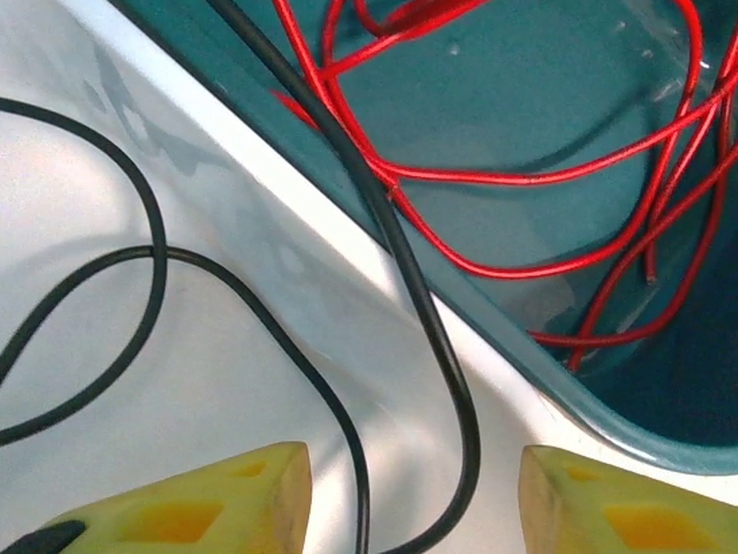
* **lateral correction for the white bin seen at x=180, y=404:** left
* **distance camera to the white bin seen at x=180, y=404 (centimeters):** 13.5
